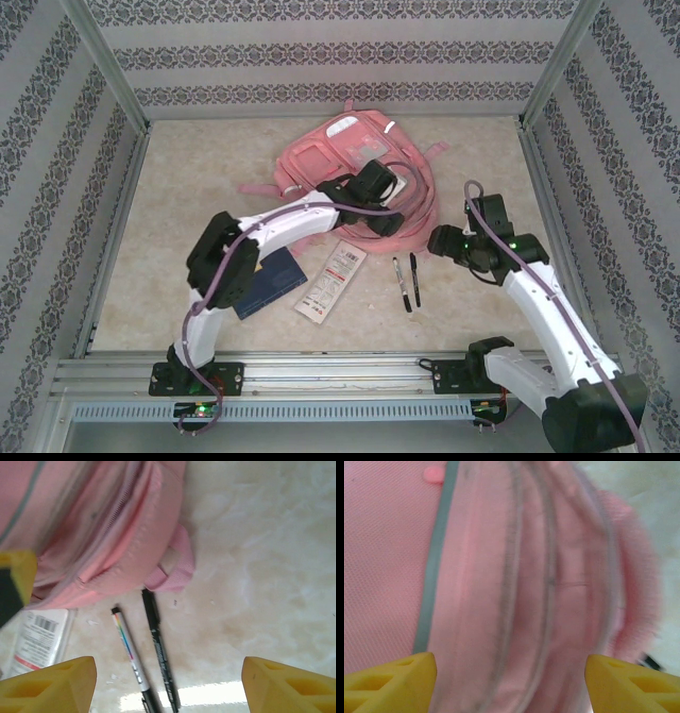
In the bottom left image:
Seen from the camera, of point x=208, y=605 and point x=18, y=694 the further one is point x=208, y=605.
Point x=225, y=577 and the table located at x=273, y=565 sit about forty-seven millimetres from each other.
The direct distance between point x=18, y=694 and point x=62, y=483 works out to two hundred nine millimetres.
The depth of point x=107, y=612 is two hundred fifty-six millimetres.
A straight line from point x=258, y=689 to point x=17, y=683 would be eighty-five millimetres long.
